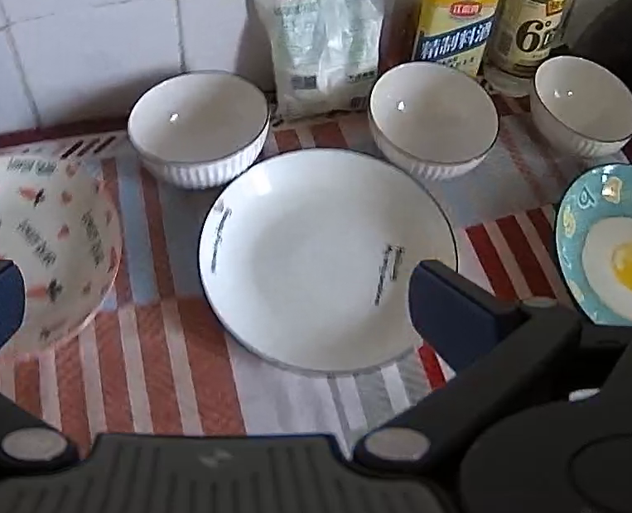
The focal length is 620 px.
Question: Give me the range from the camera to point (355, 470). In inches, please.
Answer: about 2.6 inches

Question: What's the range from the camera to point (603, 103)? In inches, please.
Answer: about 22.7 inches

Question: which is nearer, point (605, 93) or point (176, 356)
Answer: point (176, 356)

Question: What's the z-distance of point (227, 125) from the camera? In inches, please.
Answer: about 21.0 inches

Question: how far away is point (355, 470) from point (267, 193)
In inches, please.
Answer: about 18.0 inches

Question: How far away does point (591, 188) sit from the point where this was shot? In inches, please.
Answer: about 21.4 inches

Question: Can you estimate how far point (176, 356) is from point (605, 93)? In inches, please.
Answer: about 19.0 inches

